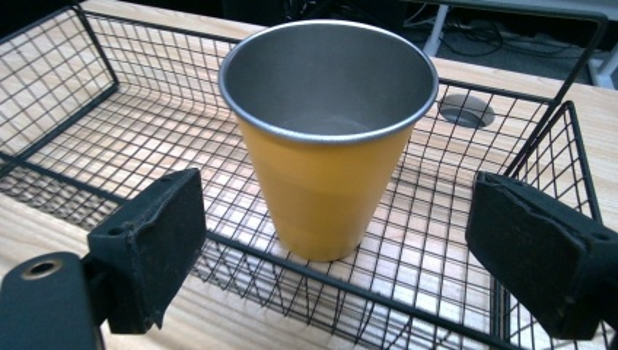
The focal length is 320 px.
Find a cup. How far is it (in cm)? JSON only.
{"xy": [328, 83], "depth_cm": 17.3}
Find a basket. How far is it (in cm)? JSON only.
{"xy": [117, 114], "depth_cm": 29.3}
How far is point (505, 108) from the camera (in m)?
0.288
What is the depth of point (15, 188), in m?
0.239
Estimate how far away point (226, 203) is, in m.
0.224
